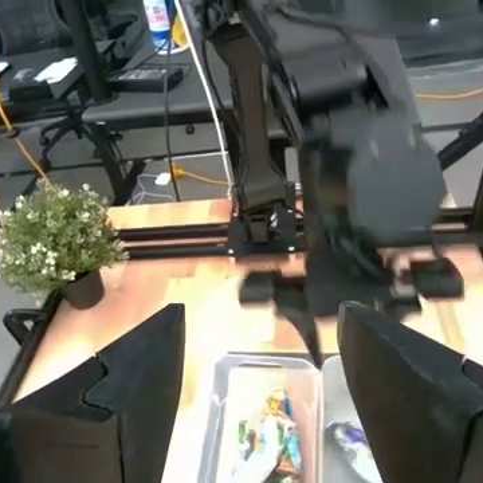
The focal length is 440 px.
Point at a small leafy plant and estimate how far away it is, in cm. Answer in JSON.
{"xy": [59, 243], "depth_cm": 63.5}
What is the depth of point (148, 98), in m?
1.085
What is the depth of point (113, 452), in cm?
5.5
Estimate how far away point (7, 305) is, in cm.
215.9
